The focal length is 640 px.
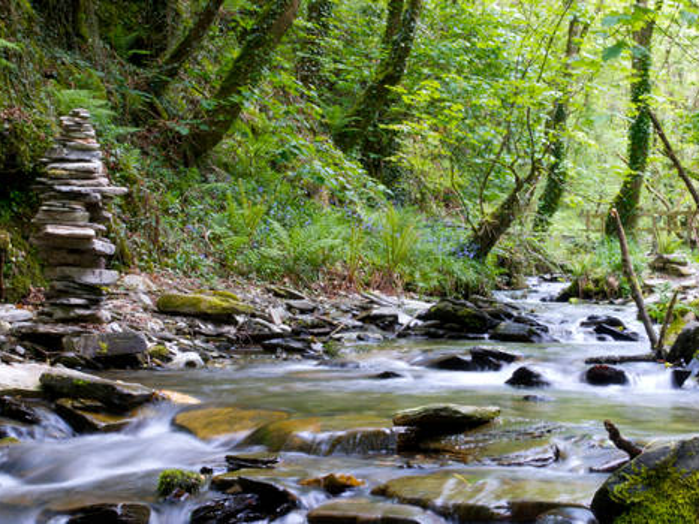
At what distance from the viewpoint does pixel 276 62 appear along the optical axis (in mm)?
10954

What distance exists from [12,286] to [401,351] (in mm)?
4027

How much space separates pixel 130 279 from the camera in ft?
24.7

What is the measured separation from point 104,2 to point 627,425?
11.3 meters

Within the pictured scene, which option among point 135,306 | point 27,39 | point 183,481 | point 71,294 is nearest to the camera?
point 183,481

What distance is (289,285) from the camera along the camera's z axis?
9803mm

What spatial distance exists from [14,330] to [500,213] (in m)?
9.21

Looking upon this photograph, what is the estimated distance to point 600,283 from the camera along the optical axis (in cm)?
1343

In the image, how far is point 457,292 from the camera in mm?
12592

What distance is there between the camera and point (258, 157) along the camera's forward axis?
12.4 m

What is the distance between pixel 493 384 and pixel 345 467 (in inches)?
115

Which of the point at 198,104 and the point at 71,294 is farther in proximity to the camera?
the point at 198,104

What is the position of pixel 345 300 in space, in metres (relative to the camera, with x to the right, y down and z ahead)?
(-0.07, 0.59, 9.86)

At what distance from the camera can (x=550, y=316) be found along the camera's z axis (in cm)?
1050

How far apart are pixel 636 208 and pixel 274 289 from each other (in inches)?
436

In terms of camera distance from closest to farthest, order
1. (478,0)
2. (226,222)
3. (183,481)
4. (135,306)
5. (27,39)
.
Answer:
(183,481), (135,306), (27,39), (226,222), (478,0)

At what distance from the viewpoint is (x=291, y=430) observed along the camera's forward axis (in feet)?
12.2

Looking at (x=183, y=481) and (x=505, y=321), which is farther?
(x=505, y=321)

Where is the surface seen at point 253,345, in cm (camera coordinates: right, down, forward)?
(-106, 92, 710)

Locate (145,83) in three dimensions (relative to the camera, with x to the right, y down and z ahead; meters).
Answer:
(-3.43, -3.02, 10.87)

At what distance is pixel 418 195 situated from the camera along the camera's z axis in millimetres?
16284

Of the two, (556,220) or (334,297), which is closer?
(334,297)

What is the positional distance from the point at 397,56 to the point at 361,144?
239cm
